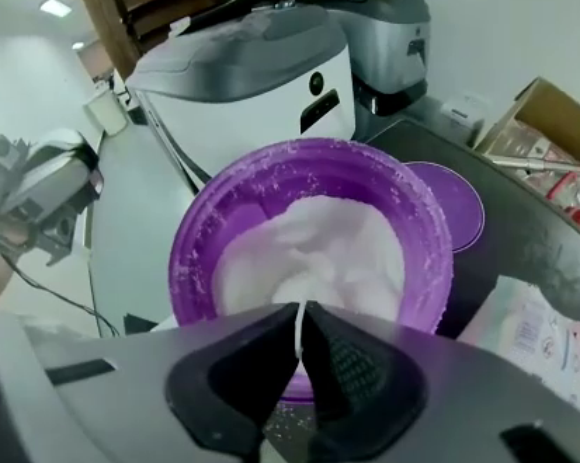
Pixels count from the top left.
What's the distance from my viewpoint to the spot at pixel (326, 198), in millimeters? Approximately 192 millimeters.
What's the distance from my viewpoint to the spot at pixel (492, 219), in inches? Somewhere near 9.7 inches.
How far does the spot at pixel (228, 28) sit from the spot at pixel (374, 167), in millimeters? 411 millimeters or so.
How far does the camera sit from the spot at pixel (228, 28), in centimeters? Somewhere near 29.0 centimeters.
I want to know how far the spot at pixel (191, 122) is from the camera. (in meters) Its depth is about 0.379 meters.
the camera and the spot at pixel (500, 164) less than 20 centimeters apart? no
